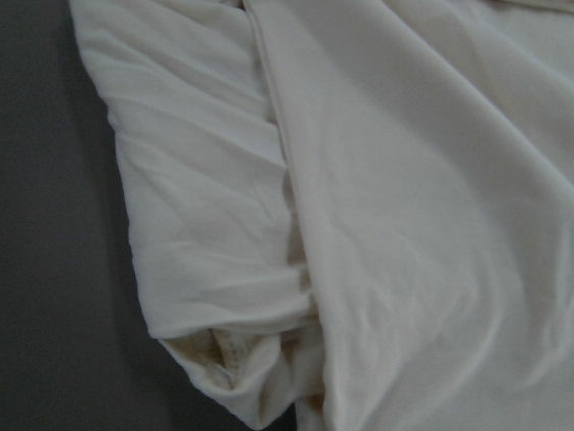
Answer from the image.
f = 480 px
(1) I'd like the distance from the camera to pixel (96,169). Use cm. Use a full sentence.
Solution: Measured from the camera, pixel (96,169) is 19.2cm away.
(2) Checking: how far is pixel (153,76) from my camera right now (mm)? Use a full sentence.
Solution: Seen from the camera, pixel (153,76) lies at a depth of 193mm.
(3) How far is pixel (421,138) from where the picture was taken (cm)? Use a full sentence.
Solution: In camera coordinates, pixel (421,138) has a depth of 21.1cm.
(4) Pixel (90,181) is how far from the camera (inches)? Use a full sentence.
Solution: Pixel (90,181) lies at roughly 7.5in from the camera.
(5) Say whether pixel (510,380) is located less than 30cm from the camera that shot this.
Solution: yes
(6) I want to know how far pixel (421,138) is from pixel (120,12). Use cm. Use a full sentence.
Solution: Between pixel (421,138) and pixel (120,12), the distance is 13.7cm.
